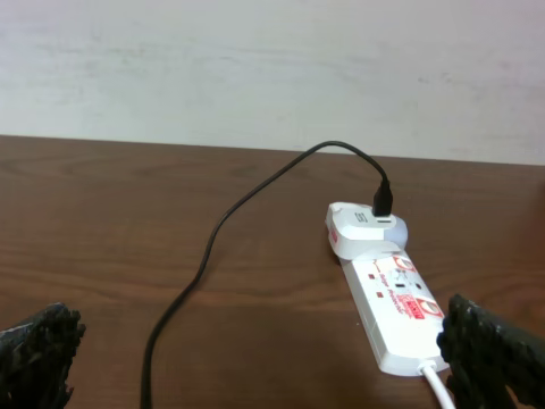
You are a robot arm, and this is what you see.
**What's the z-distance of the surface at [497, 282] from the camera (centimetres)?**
38.7 centimetres

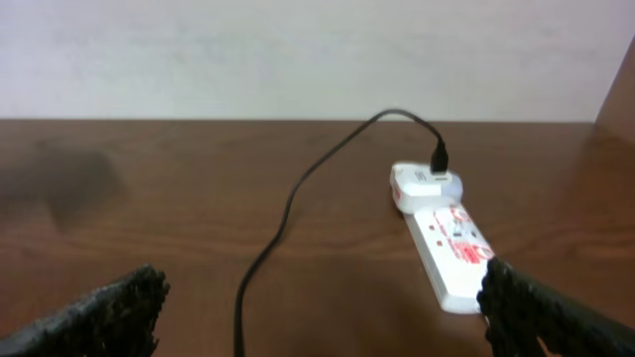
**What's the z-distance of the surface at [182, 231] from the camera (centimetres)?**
35.0 centimetres

